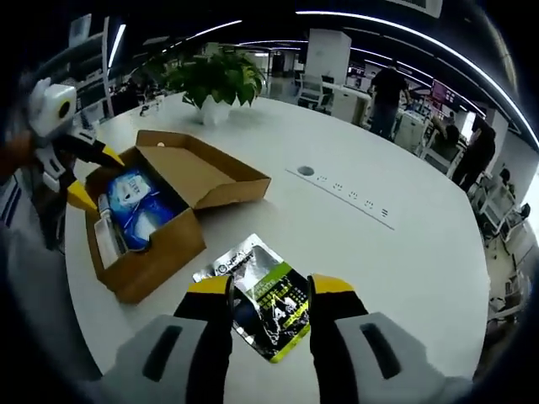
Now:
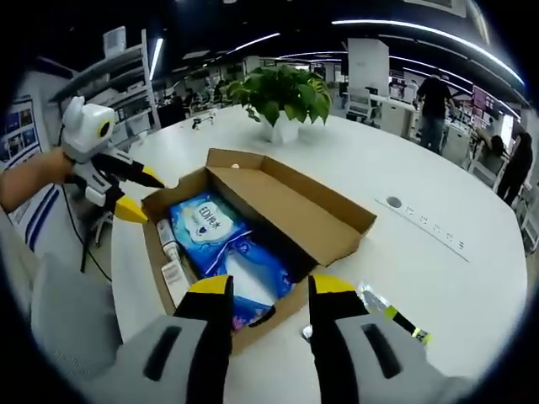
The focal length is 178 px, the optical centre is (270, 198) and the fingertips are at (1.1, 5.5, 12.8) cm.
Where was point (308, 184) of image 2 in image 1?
[212, 153]
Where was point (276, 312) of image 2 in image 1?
[155, 245]
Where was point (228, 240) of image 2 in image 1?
[142, 200]
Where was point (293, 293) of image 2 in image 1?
[168, 228]
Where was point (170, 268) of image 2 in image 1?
[99, 223]
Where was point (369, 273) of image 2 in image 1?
[262, 230]
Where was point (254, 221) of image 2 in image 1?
[160, 184]
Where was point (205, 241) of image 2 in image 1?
[128, 204]
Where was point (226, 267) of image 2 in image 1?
[138, 220]
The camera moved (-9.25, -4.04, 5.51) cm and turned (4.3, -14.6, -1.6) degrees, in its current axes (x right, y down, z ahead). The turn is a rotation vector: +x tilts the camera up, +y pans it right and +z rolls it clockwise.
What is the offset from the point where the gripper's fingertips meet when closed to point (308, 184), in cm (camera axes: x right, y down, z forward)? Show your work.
Same point in image 1: (212, 153)
Lens distortion: too large to triangulate
Depth by eye: about 34.6 cm
Right of the camera: about 7.7 cm
Down from the camera: about -2.8 cm
From the fingertips = (right, down, depth) - fingertips = (7.7, -2.8, 34.6) - (1.1, 5.5, 12.8) = (6.6, -8.3, 21.8) cm
Is that point where the fingertips would close? no
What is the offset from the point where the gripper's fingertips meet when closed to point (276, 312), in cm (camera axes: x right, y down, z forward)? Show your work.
Same point in image 1: (155, 245)
Lens distortion: too large to triangulate
Depth by eye: about 13.7 cm
Right of the camera: about 0.6 cm
Down from the camera: about 10.3 cm
From the fingertips = (right, down, depth) - fingertips = (0.6, 10.3, 13.7) - (1.1, 5.5, 12.8) = (-0.5, 4.8, 0.9) cm
Is that point where the fingertips would close? no
